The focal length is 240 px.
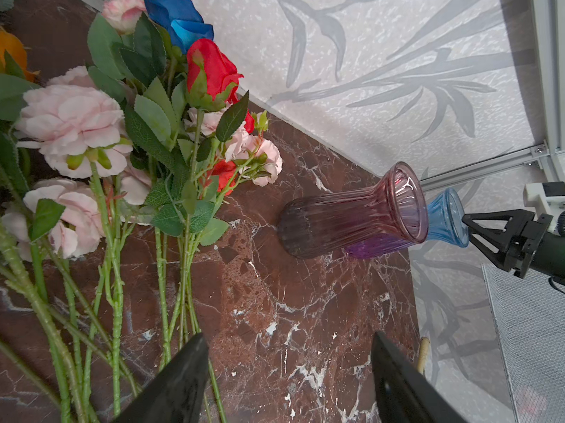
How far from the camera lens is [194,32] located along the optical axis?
9.56 inches

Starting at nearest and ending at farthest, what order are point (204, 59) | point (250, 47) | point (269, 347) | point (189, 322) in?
point (204, 59) < point (189, 322) < point (269, 347) < point (250, 47)

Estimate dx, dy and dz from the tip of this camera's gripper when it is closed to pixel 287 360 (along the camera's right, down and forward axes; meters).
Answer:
(0.007, 0.172, 0.286)

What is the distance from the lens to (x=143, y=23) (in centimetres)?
23.0

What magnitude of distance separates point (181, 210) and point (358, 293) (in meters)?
0.441

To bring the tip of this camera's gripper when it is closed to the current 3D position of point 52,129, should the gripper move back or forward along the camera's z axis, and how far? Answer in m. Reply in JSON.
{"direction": "forward", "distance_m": 0.083}

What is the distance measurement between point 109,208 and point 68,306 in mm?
96

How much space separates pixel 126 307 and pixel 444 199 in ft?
1.556

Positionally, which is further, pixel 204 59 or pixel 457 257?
pixel 457 257

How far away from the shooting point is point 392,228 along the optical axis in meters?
0.282

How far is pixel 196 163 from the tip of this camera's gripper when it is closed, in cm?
22.2

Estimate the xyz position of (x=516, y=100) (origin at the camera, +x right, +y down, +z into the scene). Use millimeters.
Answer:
(486, -215, 476)

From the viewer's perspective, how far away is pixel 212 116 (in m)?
0.265

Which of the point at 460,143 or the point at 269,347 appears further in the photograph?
the point at 460,143

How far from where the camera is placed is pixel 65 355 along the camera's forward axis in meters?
0.192

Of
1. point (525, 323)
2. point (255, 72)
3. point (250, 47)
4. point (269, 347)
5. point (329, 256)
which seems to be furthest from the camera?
point (525, 323)

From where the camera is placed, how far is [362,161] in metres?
0.673

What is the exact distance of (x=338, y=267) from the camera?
0.514 metres

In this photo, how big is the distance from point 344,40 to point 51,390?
0.531 meters

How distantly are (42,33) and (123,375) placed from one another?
1.150 ft

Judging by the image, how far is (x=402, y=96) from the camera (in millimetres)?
479

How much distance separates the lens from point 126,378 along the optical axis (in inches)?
9.70

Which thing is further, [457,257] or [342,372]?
[457,257]

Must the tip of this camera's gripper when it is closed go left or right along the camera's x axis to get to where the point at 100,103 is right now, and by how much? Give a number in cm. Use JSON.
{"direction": "left", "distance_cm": 14.7}

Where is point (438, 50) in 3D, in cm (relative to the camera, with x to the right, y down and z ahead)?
(26.0, -25.2, 38.7)

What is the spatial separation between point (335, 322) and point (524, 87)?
0.567 metres

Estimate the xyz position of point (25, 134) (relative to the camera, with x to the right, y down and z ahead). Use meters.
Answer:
(-0.201, -0.056, 0.191)
